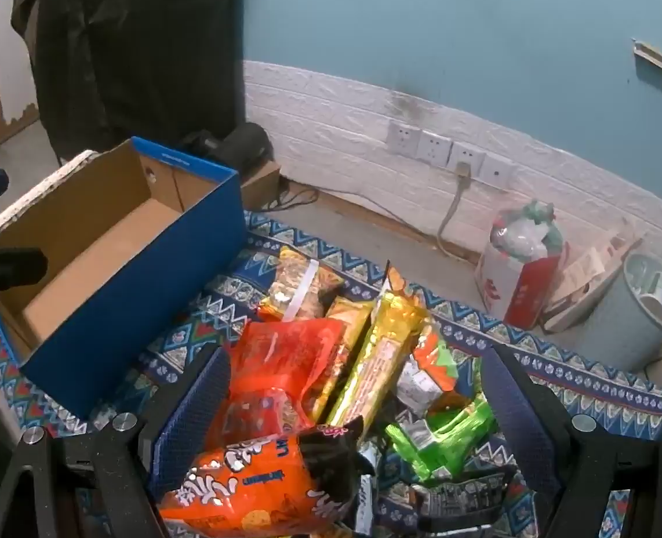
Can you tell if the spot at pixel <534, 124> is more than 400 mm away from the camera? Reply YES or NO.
YES
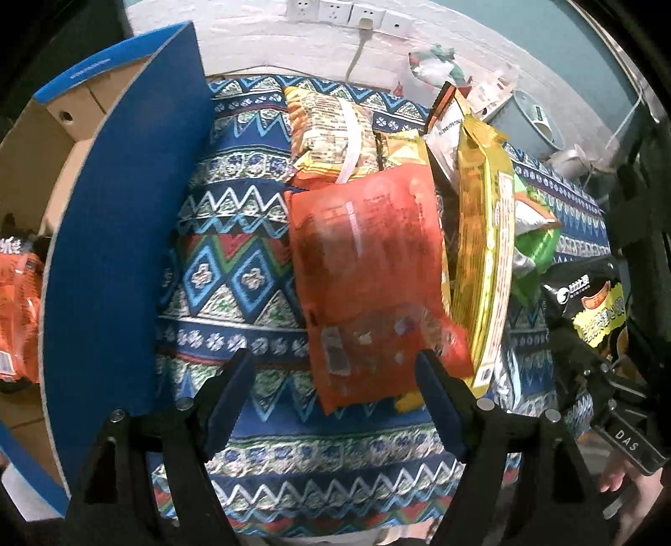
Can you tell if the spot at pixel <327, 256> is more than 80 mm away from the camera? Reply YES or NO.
YES
